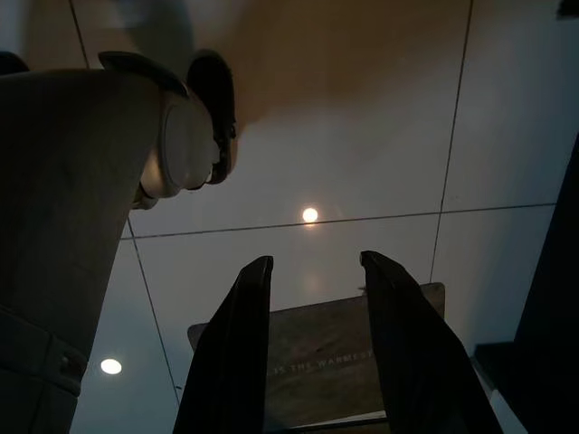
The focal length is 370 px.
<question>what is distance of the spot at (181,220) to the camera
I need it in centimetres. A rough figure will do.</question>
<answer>roughly 61cm</answer>
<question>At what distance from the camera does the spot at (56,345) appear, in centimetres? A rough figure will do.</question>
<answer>roughly 10cm</answer>
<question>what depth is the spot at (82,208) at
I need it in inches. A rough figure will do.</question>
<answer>roughly 4in</answer>
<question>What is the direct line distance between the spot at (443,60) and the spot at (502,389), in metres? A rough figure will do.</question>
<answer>roughly 0.60m</answer>
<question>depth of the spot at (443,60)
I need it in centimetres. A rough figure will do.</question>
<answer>roughly 52cm</answer>
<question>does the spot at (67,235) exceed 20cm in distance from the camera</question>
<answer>no</answer>
